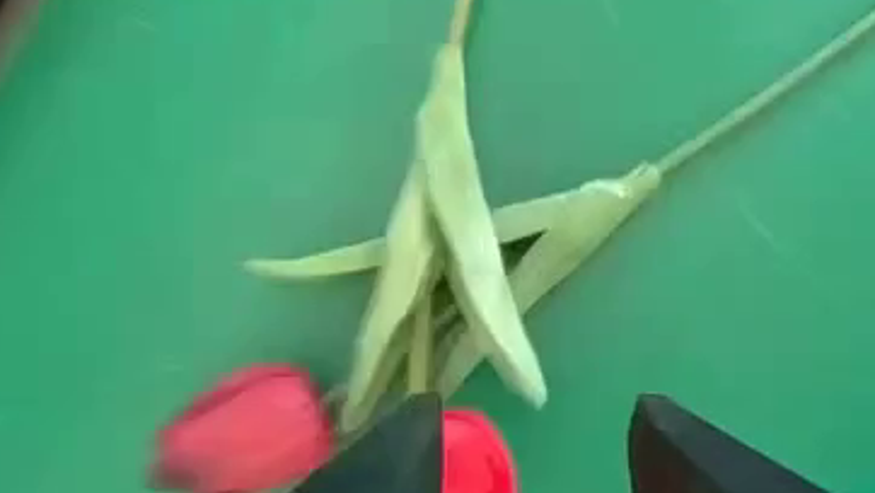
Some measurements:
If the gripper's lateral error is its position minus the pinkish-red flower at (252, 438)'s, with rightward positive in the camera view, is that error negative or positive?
positive

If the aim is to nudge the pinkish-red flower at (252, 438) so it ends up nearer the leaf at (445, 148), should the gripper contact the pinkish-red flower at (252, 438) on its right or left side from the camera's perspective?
left

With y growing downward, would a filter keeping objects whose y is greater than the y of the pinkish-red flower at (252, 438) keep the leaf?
no

